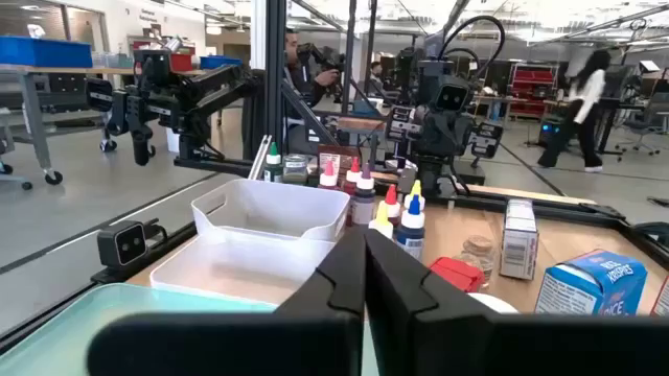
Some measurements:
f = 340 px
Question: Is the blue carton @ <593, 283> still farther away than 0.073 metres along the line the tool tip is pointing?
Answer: Yep

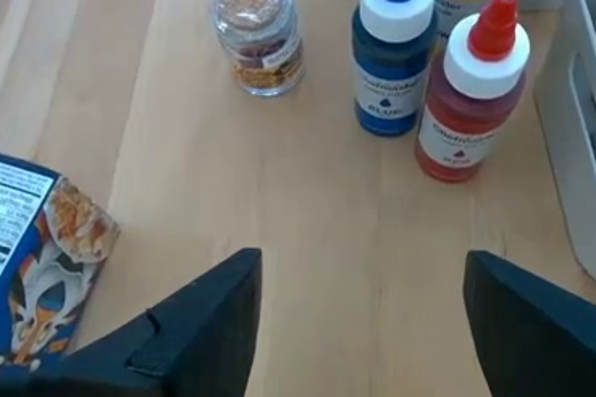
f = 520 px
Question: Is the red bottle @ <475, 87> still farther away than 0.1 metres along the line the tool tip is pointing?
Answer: Nope

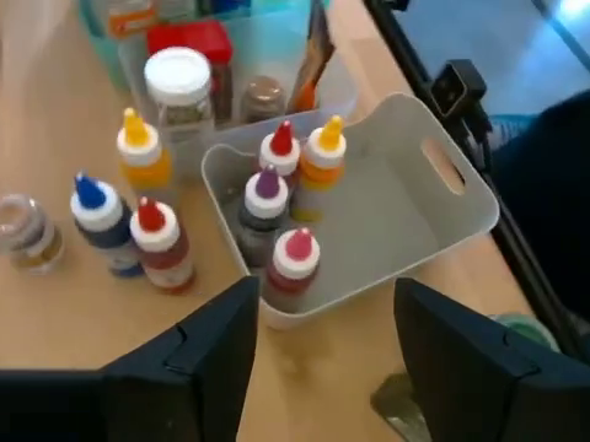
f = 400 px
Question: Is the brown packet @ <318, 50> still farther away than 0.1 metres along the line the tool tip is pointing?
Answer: Yep

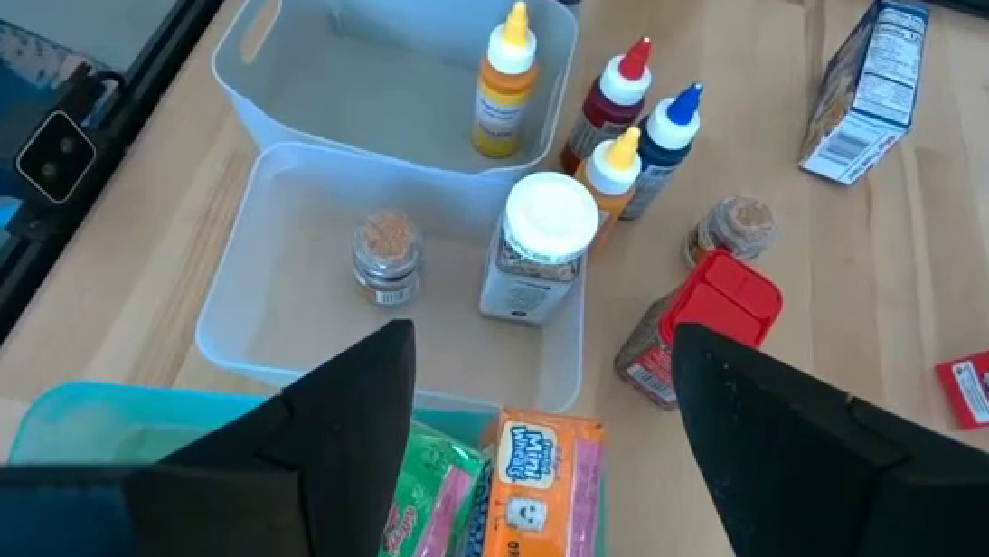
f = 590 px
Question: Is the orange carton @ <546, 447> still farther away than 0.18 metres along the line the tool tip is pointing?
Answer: Nope

